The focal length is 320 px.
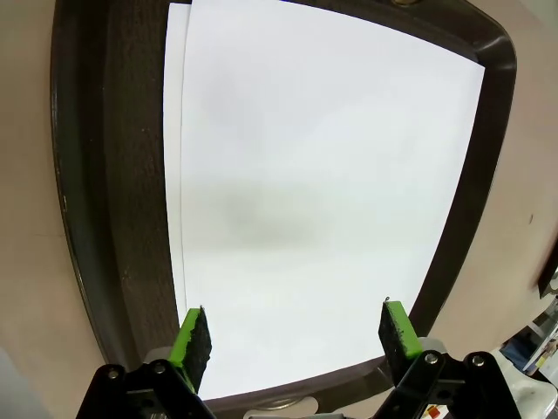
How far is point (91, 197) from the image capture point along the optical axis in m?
0.138

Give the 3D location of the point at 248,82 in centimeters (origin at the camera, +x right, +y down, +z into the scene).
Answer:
(-1.5, -6.3, 14.4)

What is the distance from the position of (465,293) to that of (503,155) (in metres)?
0.180

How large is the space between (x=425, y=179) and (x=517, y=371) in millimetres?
929

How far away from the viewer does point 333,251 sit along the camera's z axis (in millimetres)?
212

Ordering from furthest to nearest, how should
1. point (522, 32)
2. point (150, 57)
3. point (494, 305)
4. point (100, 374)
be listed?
point (494, 305)
point (522, 32)
point (150, 57)
point (100, 374)

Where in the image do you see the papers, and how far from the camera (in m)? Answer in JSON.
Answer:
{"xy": [314, 201], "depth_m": 0.188}

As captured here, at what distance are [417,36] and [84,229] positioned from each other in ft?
0.724

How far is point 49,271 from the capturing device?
151mm

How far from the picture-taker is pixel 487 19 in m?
0.151

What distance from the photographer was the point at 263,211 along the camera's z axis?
7.04 inches

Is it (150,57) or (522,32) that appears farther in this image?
(522,32)

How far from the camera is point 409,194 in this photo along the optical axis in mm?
216

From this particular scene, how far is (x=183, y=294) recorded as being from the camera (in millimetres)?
184

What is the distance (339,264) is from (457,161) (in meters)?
0.124

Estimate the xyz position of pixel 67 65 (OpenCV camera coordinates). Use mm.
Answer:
(-93, -64, 106)

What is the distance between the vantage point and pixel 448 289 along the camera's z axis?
10.32 inches

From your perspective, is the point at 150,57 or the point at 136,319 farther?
the point at 136,319
